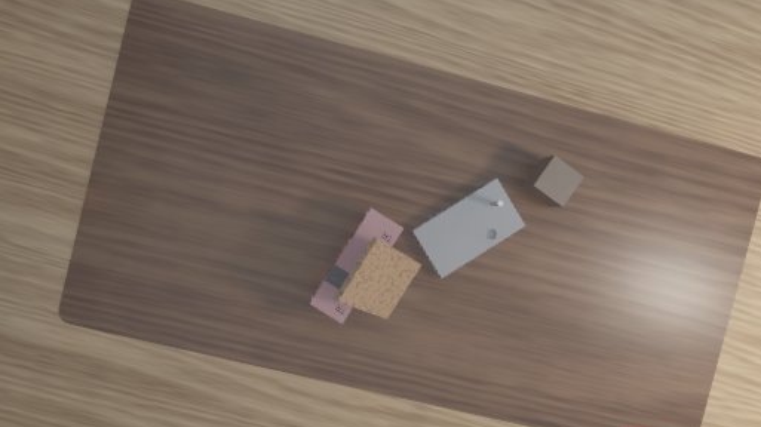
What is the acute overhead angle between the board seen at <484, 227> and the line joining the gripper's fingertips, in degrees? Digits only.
30
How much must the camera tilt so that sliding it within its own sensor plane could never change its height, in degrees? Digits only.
4
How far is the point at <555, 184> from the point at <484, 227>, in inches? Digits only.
2.9
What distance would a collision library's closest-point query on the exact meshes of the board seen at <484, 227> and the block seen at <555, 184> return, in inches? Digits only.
0.7
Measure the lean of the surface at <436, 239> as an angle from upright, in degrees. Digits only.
90
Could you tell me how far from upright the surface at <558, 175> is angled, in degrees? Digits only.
90
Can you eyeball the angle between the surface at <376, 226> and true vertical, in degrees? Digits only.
90
